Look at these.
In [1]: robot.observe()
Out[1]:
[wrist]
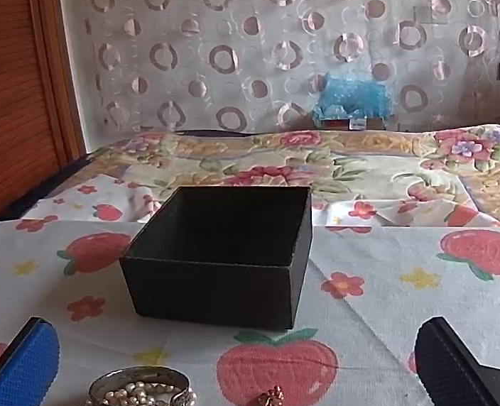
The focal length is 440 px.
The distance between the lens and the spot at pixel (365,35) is one hundred ninety-eight centimetres.
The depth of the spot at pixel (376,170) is one hundred twenty-four centimetres.
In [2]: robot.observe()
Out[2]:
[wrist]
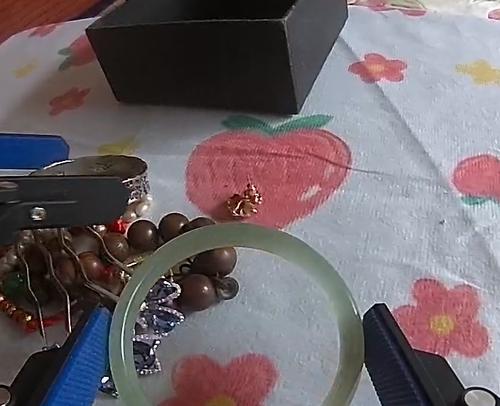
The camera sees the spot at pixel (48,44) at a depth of forty centimetres.
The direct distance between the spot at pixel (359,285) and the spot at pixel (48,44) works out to forty centimetres.
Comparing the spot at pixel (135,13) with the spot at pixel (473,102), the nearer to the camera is the spot at pixel (473,102).
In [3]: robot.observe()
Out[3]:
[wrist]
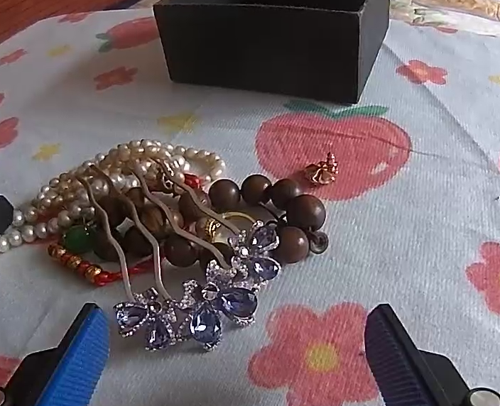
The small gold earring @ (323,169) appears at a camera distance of twenty centimetres.
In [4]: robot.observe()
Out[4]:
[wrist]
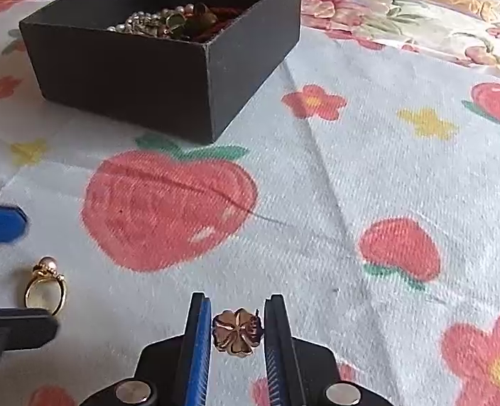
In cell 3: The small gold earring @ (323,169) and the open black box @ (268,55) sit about nine centimetres from each other.
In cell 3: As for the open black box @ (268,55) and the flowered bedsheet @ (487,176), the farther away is the open black box.
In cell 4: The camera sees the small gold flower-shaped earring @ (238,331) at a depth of twelve centimetres.
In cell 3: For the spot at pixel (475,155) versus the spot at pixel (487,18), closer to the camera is the spot at pixel (475,155).
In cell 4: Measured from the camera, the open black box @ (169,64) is nineteen centimetres away.
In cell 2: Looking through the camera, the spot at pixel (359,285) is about sixteen centimetres away.
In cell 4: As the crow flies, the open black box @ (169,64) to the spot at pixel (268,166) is seven centimetres.
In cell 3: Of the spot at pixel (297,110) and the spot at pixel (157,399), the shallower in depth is the spot at pixel (157,399).
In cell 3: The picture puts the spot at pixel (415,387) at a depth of eight centimetres.
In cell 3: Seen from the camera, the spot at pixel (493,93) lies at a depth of twenty-four centimetres.
